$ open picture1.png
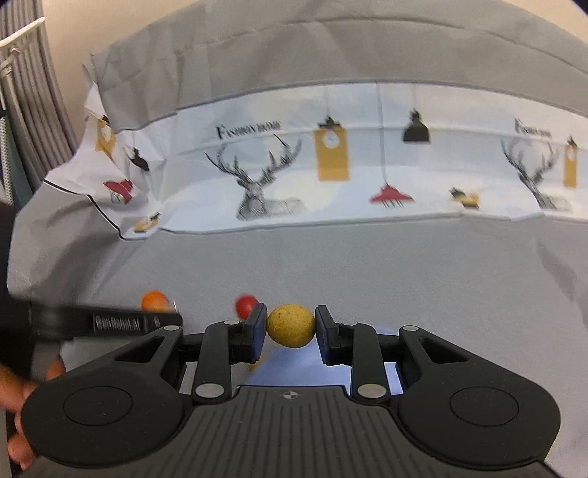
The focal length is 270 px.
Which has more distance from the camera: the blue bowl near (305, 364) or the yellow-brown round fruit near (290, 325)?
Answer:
The blue bowl
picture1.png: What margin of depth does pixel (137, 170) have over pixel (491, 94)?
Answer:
0.136 metres
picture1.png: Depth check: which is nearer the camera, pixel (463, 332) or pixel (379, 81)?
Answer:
Pixel (463, 332)
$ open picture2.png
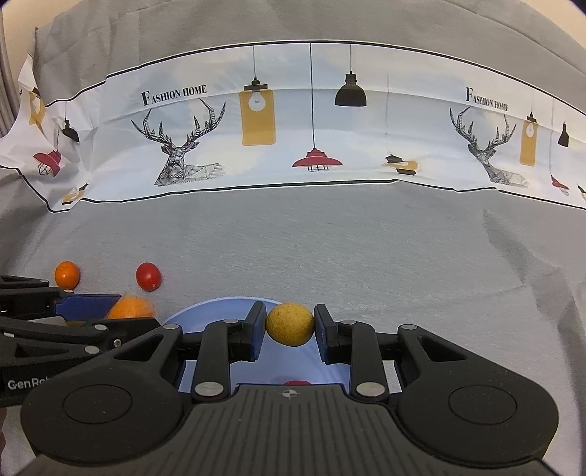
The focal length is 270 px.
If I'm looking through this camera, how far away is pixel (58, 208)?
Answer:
0.404 metres
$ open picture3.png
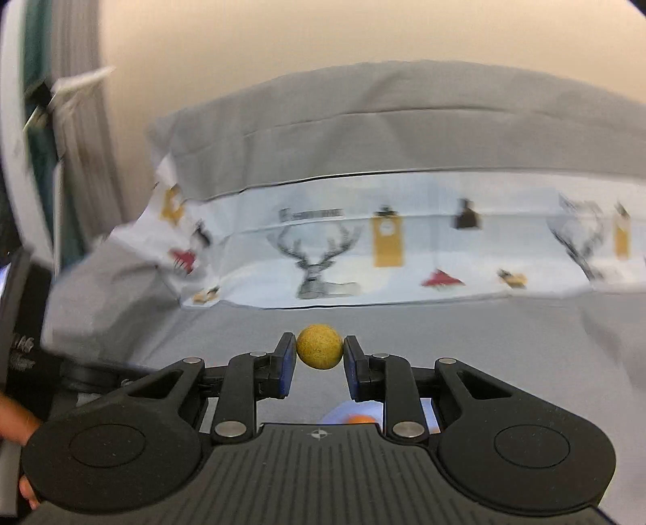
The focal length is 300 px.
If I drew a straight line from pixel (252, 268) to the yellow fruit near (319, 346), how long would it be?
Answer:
0.569 metres
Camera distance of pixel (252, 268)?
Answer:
0.681 metres
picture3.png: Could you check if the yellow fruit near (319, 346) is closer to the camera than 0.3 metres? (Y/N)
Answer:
Y
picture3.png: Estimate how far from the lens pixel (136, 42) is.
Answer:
0.690 metres
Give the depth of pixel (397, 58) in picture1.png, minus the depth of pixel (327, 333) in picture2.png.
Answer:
0.290 metres
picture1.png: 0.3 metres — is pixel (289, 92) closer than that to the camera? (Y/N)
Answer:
N
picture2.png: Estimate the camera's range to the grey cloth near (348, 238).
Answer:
0.331 metres
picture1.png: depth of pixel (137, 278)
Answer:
0.404 metres
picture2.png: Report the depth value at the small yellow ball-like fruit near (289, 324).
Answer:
0.132 metres
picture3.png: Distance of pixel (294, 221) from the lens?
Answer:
0.647 metres
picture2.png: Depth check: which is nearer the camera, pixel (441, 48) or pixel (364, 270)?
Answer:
Pixel (364, 270)
